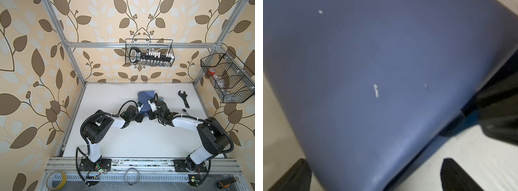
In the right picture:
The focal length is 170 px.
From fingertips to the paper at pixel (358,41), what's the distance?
approximately 0.067 metres
